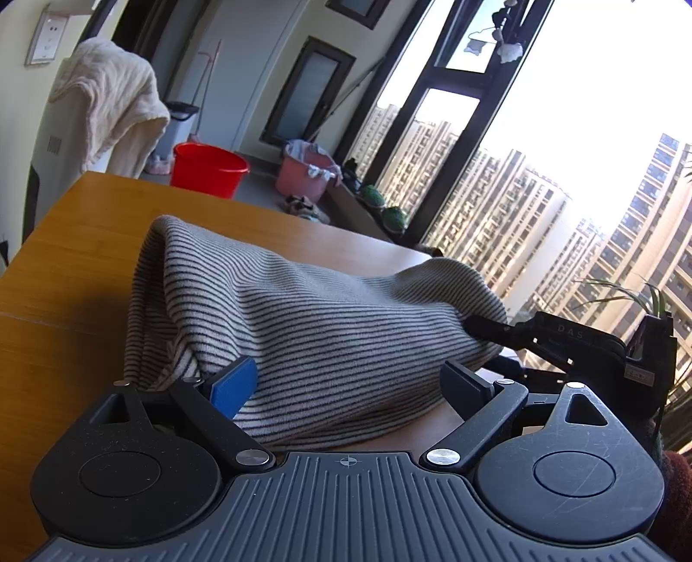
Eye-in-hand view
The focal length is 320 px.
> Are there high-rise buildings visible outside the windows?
Yes, there are several.
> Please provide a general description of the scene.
A dark gripper is positioned at a wooden table, on which a striped cloth lies in a loose heap. Behind the table are several containers on the floor and a pale fluffy cloth draped over an object. Large windows on the right look out onto tall buildings.
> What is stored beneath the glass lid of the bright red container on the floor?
The bright red container has no glass lid; its top is open.
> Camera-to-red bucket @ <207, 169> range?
1.08 m
